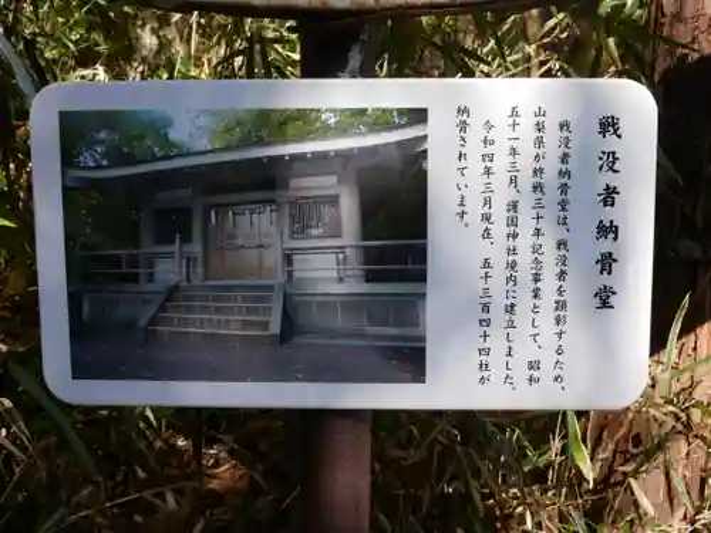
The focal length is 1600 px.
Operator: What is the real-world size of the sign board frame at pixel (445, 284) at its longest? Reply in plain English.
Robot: Judging from the image, the sign board frame at pixel (445, 284) is about 57 centimeters long.
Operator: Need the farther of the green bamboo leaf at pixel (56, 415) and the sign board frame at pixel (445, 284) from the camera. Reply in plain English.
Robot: Depth comparison of the green bamboo leaf at pixel (56, 415) and the sign board frame at pixel (445, 284): the farther is the green bamboo leaf.
